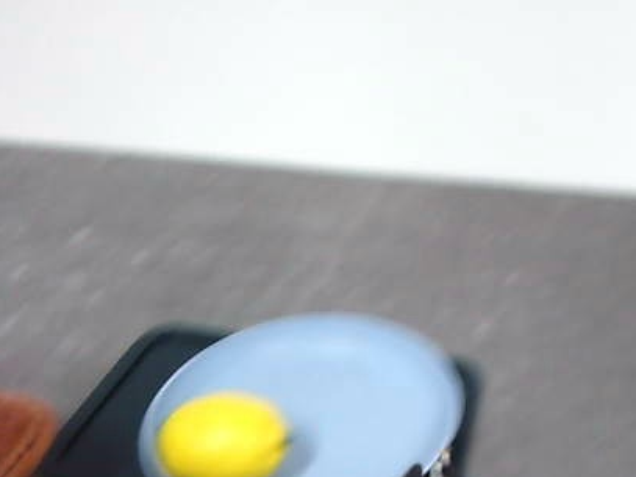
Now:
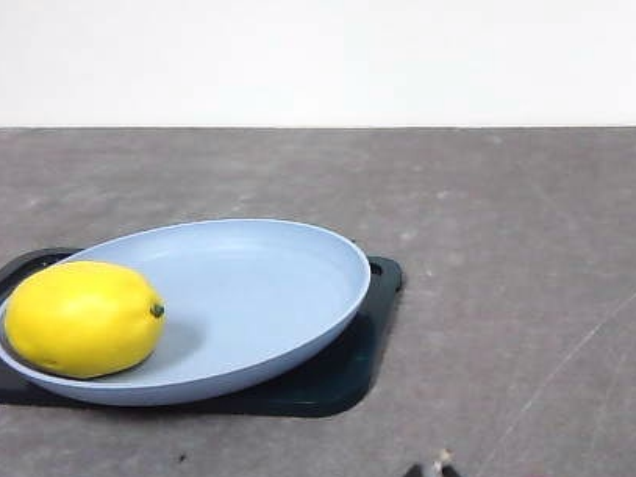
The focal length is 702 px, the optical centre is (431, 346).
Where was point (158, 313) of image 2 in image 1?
[287, 443]
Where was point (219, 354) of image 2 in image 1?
[332, 474]
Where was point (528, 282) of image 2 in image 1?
[594, 397]
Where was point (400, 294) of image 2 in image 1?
[477, 404]
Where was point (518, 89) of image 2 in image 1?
[585, 156]
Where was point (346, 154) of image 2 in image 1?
[420, 215]
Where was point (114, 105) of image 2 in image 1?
[201, 142]
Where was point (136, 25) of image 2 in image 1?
[227, 73]
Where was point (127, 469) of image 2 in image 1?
out of view
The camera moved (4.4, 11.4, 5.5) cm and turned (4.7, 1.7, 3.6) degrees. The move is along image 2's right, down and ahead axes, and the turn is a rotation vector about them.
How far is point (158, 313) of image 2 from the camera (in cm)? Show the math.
In image 1: (287, 443)
Lens distortion: small
With the camera's turn undone = (287, 443) rotated by (-4.7, -1.7, -3.6) degrees = (271, 513)
Shift in y = 513 - 313 = 200 px
Pixels from centre = 513 - 346 = 167 px
Depth = (focal length · move down - pixels from centre · move ahead) / shift = (702 · 11.4 - 167 · 5.5) / 200 = (8002.8 - 918.5) / 200 = 7084.3 / 200 = 35.4 cm
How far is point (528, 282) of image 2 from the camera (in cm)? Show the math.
In image 1: (594, 397)
Lens distortion: small
With the camera's turn undone = (594, 397) rotated by (-4.7, -1.7, -3.6) degrees = (578, 445)
Shift in y = 445 - 282 = 163 px
Pixels from centre = 445 - 346 = 99 px
Depth = (focal length · move down - pixels from centre · move ahead) / shift = (702 · 11.4 - 99 · 5.5) / 163 = (8002.8 - 544.5) / 163 = 7458.3 / 163 = 45.8 cm
